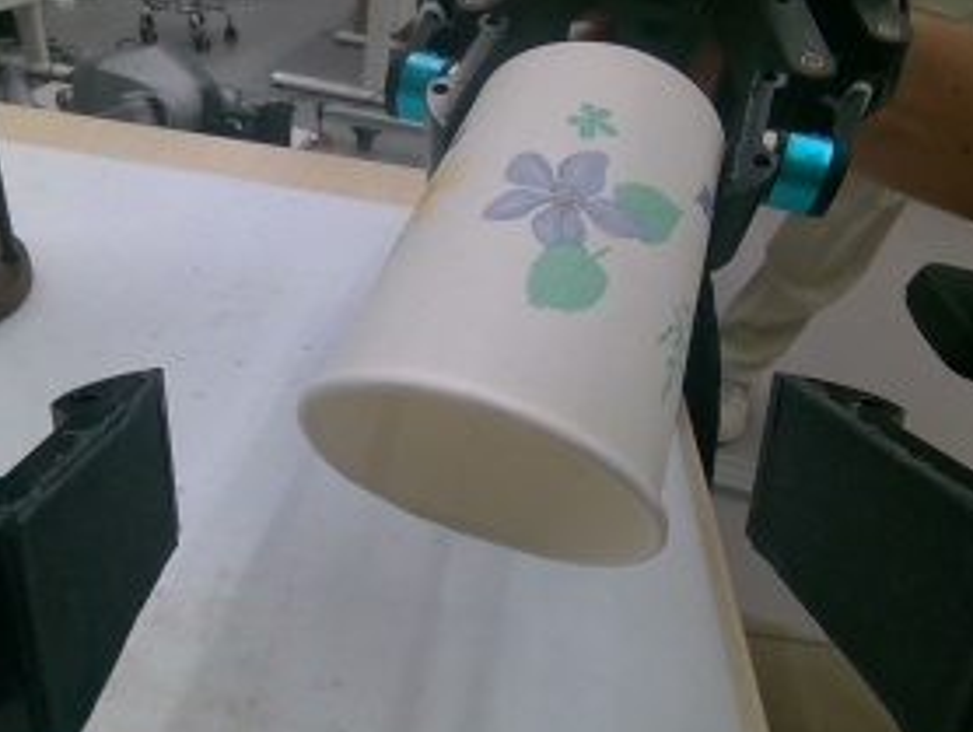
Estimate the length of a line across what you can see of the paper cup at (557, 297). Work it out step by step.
Real size ≈ 4.9 cm
Edge pixels: (384, 273), (689, 317)
Apparent size = sqrt((689 - 384)^2 + (317 - 273)^2) = 308 px
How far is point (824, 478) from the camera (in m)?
0.088
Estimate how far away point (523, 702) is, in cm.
22.3
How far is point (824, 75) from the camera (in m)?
0.154
